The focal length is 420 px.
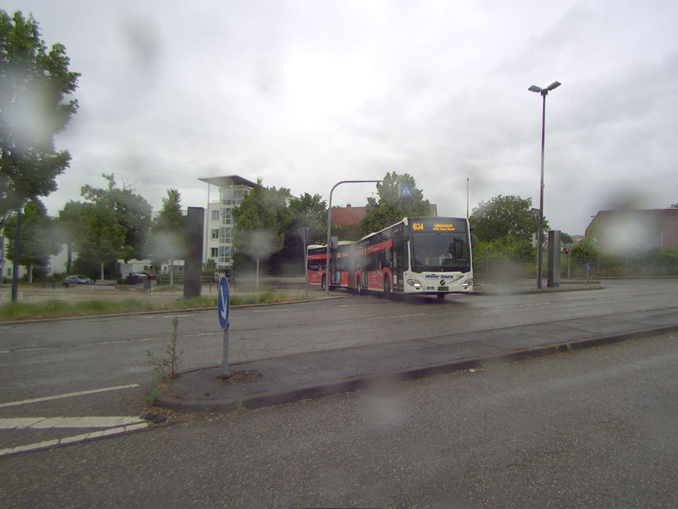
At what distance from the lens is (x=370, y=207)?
147ft

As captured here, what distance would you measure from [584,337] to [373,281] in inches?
482

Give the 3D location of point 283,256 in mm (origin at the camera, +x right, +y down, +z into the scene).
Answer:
(-6872, 279, 51749)

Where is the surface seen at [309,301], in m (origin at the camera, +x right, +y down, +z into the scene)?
(-1.02, 1.58, 14.53)

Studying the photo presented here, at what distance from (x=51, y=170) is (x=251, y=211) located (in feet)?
56.5

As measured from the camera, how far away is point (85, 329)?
8550mm

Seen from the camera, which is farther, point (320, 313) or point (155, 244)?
point (155, 244)

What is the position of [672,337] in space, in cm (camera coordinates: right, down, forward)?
(627, 149, 784)

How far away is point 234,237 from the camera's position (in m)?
30.1

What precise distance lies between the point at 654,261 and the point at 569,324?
3978cm

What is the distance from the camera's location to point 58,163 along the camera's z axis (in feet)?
40.6

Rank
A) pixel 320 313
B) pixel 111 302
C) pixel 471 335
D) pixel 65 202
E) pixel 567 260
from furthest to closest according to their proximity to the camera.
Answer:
pixel 65 202 > pixel 567 260 > pixel 111 302 > pixel 320 313 > pixel 471 335

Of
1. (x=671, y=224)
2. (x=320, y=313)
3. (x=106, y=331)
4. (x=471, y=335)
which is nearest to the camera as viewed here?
(x=471, y=335)

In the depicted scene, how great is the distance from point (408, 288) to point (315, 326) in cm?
662

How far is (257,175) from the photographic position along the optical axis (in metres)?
29.6

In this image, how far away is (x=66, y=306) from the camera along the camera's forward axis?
1102 cm

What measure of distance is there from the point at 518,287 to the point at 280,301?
37.0 feet

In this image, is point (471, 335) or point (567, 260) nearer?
point (471, 335)

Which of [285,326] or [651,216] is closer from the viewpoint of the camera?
[285,326]

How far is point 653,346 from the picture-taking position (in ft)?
23.2

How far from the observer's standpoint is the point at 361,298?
50.4 ft

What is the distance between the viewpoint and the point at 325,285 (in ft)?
79.9

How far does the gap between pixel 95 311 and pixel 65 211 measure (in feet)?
205
